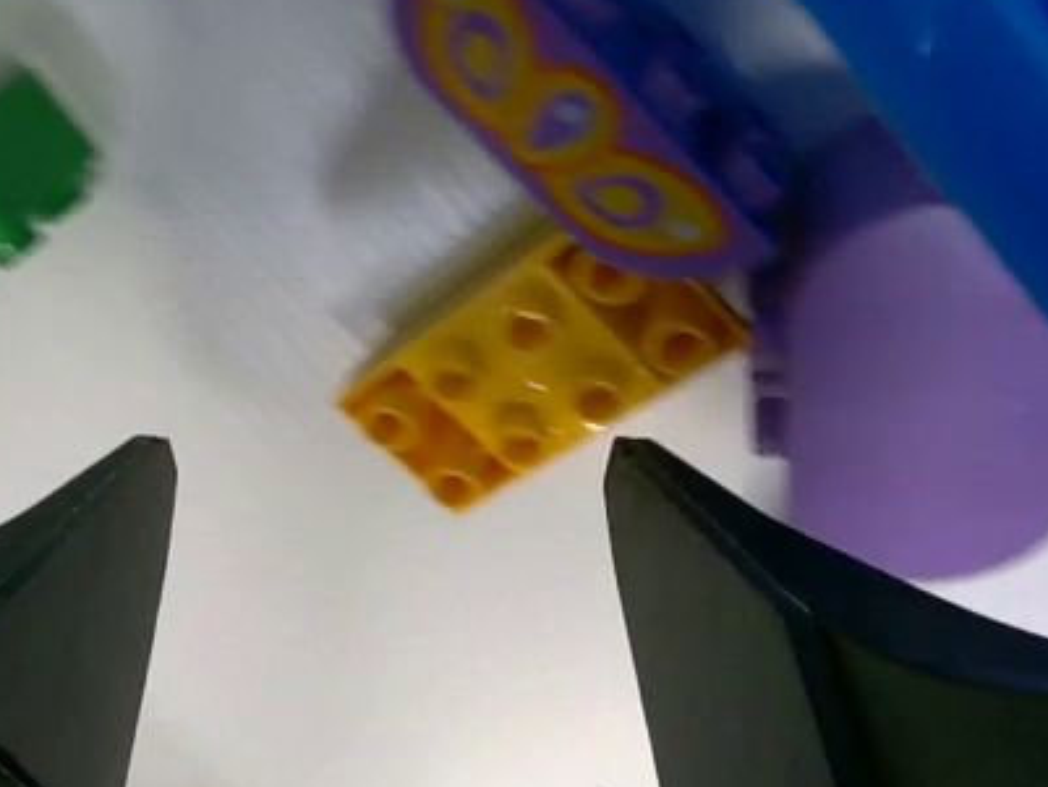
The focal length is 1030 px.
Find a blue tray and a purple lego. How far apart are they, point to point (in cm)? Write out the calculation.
Blue tray: at (1033, 37), depth ≈ 6.3 cm
Purple lego: at (529, 30), depth ≈ 12.3 cm
Offset in the image plane ≈ 2.9 cm
Depth offset = 12.3 − 6.3 = 6.0 cm
Total distance = √(offset in the image plane² + depth offset²) = √(2.9² + 6.0²) = 6.7 cm
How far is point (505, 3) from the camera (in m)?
0.12
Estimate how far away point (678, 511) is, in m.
0.11
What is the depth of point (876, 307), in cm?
13.1
